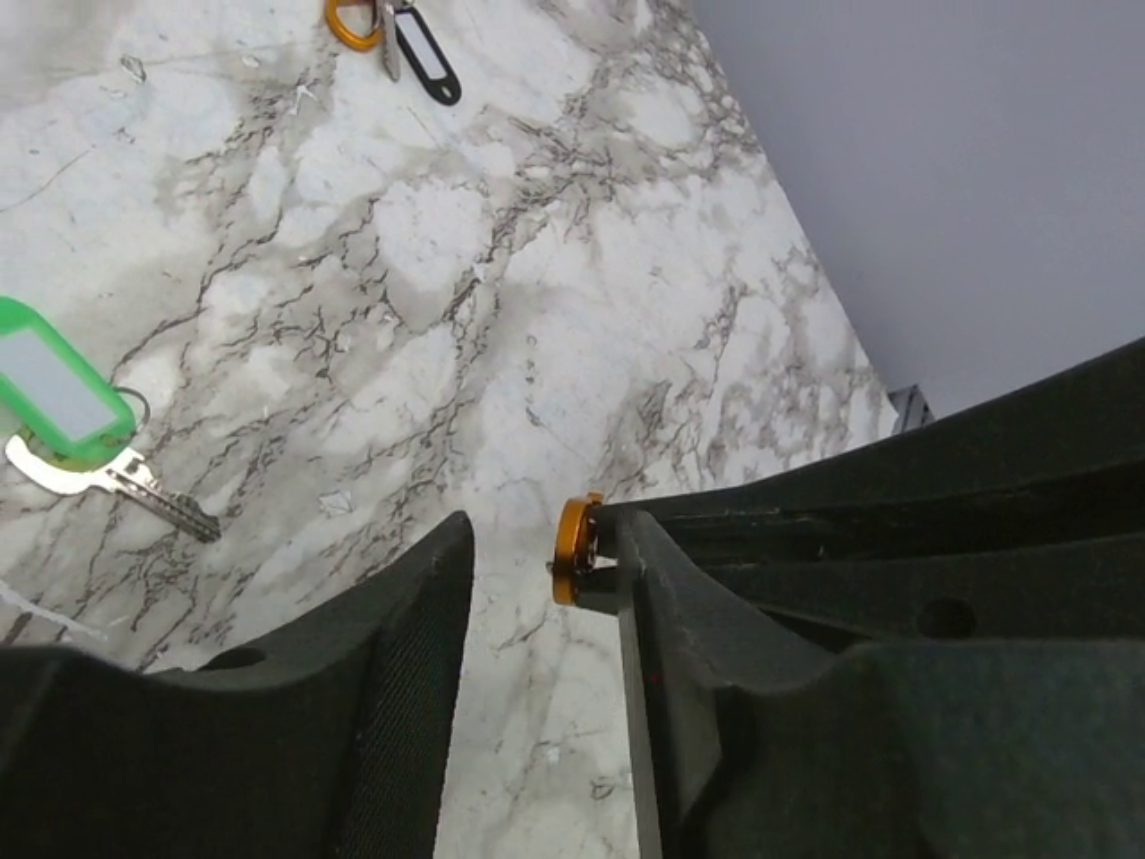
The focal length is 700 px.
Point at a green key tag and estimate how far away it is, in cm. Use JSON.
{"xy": [77, 416], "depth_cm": 17.0}
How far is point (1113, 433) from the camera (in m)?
0.111
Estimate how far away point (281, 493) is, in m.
0.210
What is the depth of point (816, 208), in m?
0.613
